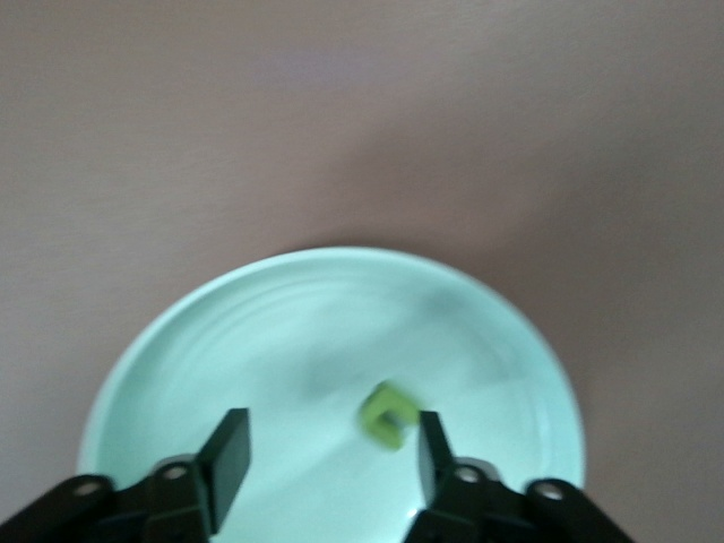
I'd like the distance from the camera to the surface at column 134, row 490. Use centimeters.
11.4 centimeters
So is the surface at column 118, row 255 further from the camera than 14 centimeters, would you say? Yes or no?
yes
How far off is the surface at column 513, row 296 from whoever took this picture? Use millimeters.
190 millimeters
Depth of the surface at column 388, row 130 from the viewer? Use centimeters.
17.6 centimeters
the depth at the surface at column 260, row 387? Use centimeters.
18.4 centimeters
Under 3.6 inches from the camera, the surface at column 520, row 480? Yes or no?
no
